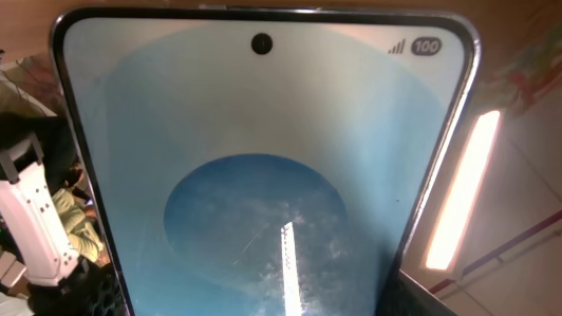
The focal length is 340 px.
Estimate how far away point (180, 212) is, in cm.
7.4
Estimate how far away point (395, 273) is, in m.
0.081
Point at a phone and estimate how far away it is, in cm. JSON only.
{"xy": [263, 117], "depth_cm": 6.2}
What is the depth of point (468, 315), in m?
1.741
